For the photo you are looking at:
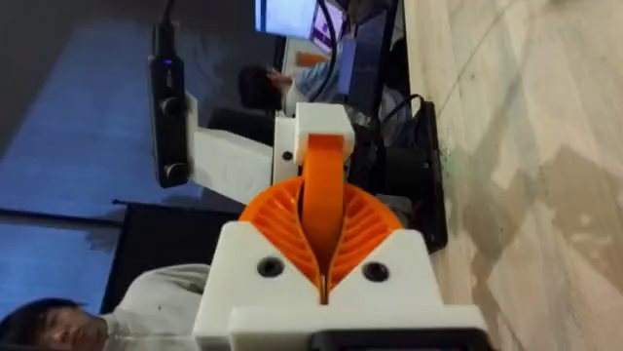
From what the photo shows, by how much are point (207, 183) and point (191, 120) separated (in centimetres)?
5.8

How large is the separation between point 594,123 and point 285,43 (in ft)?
6.416

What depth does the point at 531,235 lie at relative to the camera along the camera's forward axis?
0.268m

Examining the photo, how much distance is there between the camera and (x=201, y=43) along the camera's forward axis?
229.6cm

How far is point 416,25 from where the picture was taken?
56.2cm

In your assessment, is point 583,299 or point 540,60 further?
point 540,60

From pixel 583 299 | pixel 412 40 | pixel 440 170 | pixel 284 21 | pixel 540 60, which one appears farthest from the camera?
pixel 284 21

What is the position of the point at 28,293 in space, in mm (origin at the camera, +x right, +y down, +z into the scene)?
(-1469, 632, 1820)

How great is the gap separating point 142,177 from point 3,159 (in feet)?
2.425

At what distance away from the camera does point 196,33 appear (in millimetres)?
2308

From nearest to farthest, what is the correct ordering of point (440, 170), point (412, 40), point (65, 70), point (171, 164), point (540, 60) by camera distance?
point (540, 60) → point (171, 164) → point (440, 170) → point (412, 40) → point (65, 70)

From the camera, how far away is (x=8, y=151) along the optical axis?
1975 mm

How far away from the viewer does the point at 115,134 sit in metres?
2.084

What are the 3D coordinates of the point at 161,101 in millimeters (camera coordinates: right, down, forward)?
(-129, -57, 296)

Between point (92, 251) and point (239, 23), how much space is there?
163.5 centimetres

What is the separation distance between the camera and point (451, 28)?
17.33 inches

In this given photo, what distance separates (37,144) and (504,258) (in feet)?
8.003

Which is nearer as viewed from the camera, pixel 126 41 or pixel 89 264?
pixel 89 264

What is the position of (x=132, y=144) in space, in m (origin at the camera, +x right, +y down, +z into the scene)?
(-1.071, -0.151, 2.085)

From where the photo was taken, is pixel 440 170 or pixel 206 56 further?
pixel 206 56

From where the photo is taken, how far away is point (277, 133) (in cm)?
28.6

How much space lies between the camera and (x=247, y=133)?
338mm

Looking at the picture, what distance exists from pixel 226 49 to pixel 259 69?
2.935ft
